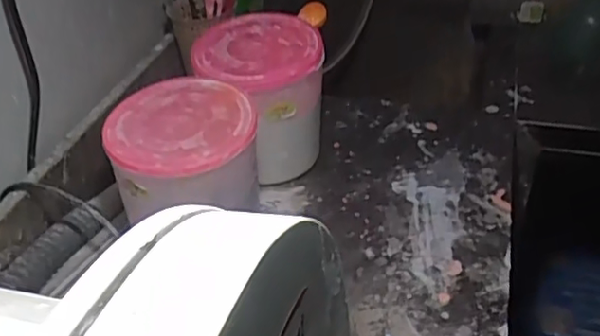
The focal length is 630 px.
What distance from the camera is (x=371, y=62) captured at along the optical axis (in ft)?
4.36

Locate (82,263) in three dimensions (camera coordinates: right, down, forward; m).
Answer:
(-0.242, 0.107, 0.684)

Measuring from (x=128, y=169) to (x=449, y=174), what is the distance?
0.41 meters

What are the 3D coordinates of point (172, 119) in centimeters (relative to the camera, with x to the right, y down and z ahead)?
(-13.2, -5.0, 64.6)

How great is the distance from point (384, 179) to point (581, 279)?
0.80 metres

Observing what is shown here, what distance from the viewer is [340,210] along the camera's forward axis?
0.77m

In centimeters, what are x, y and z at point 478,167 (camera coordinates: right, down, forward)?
(22.5, -0.1, 81.0)

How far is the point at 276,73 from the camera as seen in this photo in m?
0.71

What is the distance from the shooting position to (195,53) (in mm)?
770

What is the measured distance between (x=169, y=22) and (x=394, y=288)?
50.7cm

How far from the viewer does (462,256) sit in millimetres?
686

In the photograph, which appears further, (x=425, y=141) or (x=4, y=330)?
(x=425, y=141)

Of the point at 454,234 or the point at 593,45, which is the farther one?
the point at 593,45

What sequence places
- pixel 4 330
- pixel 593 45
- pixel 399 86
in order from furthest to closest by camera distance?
1. pixel 399 86
2. pixel 593 45
3. pixel 4 330

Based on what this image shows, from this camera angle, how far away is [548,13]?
3.558ft

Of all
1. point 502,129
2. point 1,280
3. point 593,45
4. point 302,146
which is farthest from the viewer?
point 593,45

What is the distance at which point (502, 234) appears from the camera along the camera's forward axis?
2.347ft

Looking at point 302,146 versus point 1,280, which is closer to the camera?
point 1,280

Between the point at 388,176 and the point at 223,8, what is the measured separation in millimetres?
336

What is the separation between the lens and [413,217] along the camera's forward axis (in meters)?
0.74

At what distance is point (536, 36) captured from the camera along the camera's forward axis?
41.43 inches

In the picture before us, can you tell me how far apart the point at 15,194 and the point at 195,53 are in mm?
271

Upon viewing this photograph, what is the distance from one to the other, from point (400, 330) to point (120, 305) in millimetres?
485
